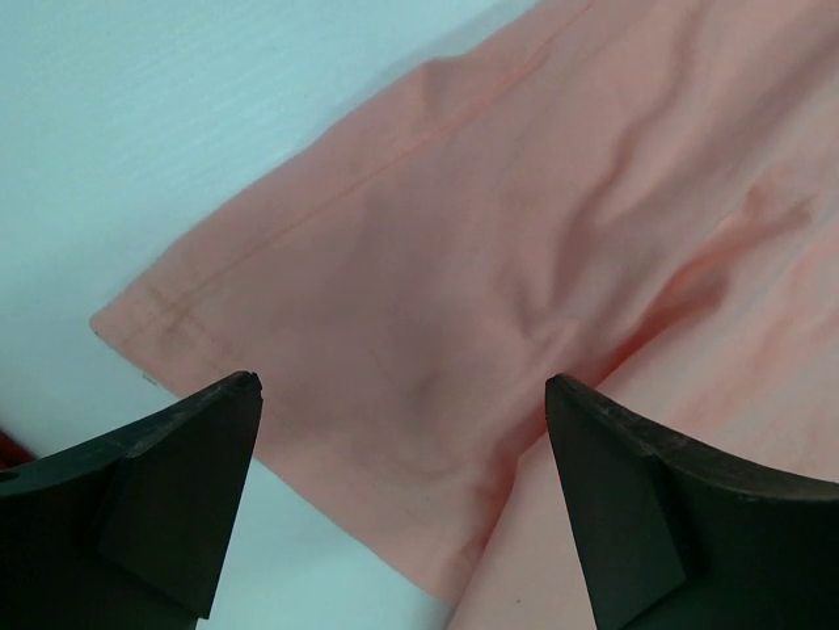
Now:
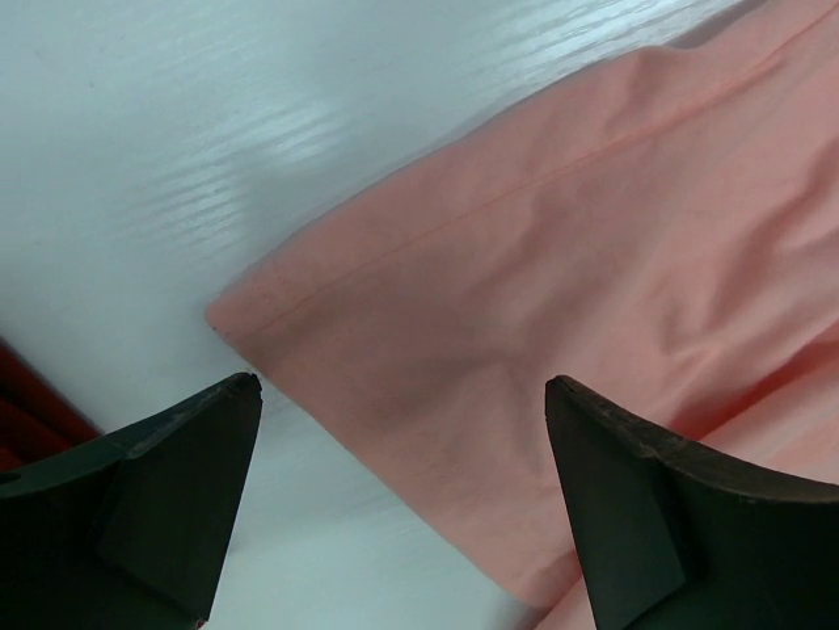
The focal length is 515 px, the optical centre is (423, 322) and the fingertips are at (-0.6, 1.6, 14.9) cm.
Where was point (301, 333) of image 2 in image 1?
[179, 336]
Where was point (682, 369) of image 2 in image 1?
[544, 348]
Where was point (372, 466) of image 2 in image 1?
[272, 466]
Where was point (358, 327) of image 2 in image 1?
[231, 326]
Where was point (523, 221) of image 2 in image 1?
[359, 217]
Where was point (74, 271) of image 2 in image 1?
out of view
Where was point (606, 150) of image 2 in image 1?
[415, 149]
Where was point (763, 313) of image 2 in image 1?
[601, 284]
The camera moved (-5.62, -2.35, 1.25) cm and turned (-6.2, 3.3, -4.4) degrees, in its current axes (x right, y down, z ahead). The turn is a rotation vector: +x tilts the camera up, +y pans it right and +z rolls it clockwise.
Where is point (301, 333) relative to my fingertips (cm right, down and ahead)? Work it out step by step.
In image 1: (179, 336)
Lens distortion: small
Without the rotation = (179, 336) rotated by (6.2, -3.3, 4.4) degrees = (142, 259)
Shift in x = 142 - 301 = -159 px
Pixels from centre = 142 - 423 = -281 px
Depth = (focal length · move right - pixels from centre · move ahead) / shift = (515 · (-5.62) - (-281) · 1.25) / (-159) = (-2894.3 - (-351.25)) / (-159) = -2543.05 / (-159) = 16.0 cm
Right of the camera = (x - centre x) · depth / focal length = (301 - 423) · 16.0 / 515 = -3.8 cm
Down from the camera = (y - centre y) · depth / focal length = (333 - 322) · 16.0 / 515 = 0.3 cm
From the fingertips = (right, down, depth) - fingertips = (-3.8, 0.3, 16.0) - (-0.6, 1.6, 14.9) = (-3.2, -1.3, 1.1) cm
Between the fingers? no
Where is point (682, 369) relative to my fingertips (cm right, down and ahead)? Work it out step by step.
In image 1: (544, 348)
Lens distortion: small
Without the rotation = (544, 348) rotated by (6.2, -3.3, 4.4) degrees = (513, 300)
Shift in x = 513 - 682 = -169 px
Pixels from centre = 513 - 423 = 90 px
Depth = (focal length · move right - pixels from centre · move ahead) / shift = (515 · (-5.62) - 90 · 1.25) / (-169) = (-2894.3 - 112.5) / (-169) = -3006.8 / (-169) = 17.8 cm
Right of the camera = (x - centre x) · depth / focal length = (682 - 423) · 17.8 / 515 = 9.0 cm
Down from the camera = (y - centre y) · depth / focal length = (369 - 322) · 17.8 / 515 = 1.6 cm
From the fingertips = (right, down, depth) - fingertips = (9.0, 1.6, 17.8) - (-0.6, 1.6, 14.9) = (9.6, 0.0, 2.9) cm
Between the fingers? no
